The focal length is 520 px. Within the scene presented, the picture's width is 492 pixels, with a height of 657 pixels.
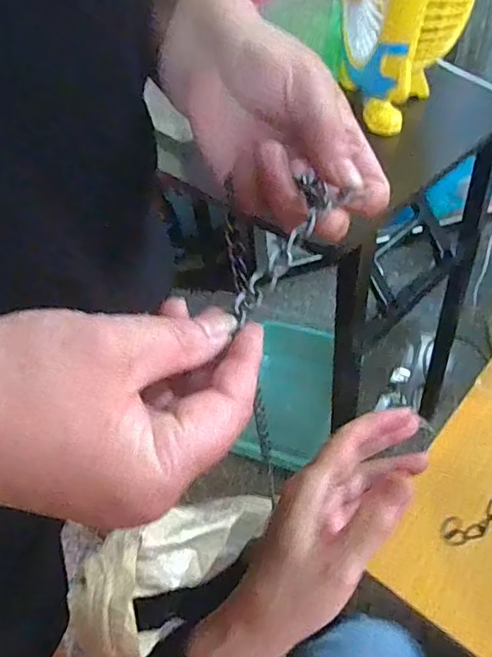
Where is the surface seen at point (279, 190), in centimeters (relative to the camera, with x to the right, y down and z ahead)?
(1.7, -6.8, 25.4)

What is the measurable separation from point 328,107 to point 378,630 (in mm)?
476

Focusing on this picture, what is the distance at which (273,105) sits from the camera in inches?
9.88

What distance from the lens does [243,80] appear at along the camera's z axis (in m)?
0.26

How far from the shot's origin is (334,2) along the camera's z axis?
0.74 m

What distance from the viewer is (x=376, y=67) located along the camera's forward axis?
2.121 ft

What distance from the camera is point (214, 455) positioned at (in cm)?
17.9

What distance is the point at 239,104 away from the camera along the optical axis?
263 mm

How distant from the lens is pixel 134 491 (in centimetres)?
15.9

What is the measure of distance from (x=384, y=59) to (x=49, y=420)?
635 mm

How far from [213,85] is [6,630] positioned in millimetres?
1312

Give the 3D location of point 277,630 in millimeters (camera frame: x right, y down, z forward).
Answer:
(16, 157, 266)

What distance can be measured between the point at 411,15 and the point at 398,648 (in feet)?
2.21

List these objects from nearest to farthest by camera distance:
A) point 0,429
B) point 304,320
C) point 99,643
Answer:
point 0,429 < point 99,643 < point 304,320

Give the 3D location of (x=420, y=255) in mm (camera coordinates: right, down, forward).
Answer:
(275, -115, 799)

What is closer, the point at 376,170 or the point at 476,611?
the point at 376,170

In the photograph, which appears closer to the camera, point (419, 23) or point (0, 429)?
point (0, 429)

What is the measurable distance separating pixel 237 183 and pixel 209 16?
0.303ft

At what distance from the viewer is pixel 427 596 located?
1.641ft

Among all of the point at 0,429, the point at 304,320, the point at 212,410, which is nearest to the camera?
the point at 0,429

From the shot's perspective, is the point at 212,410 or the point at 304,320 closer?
the point at 212,410

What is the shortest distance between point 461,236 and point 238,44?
745mm

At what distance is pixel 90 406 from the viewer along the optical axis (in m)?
0.16
